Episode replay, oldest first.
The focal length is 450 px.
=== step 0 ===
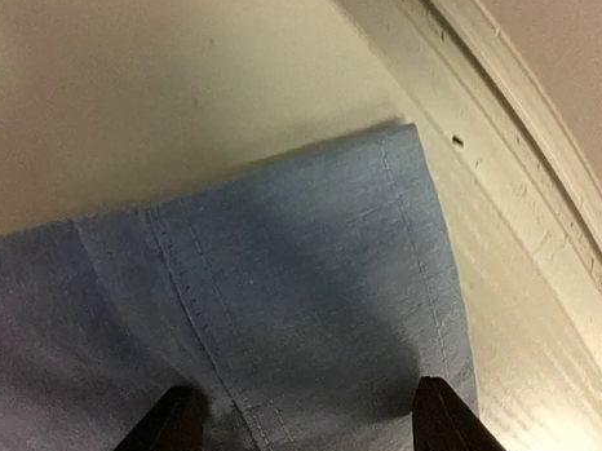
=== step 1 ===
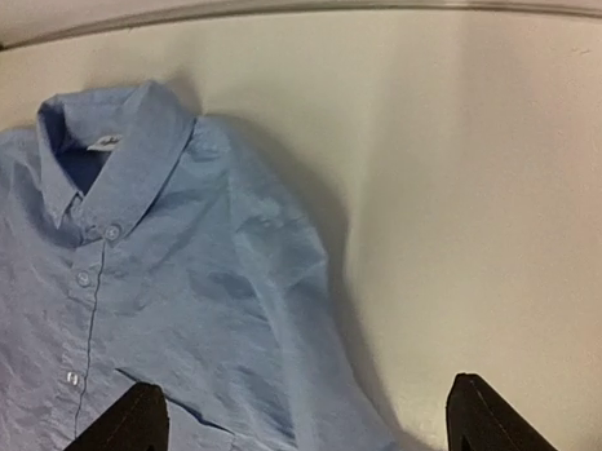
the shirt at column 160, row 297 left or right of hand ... left
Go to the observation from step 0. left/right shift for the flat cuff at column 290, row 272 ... left 0.3 centimeters
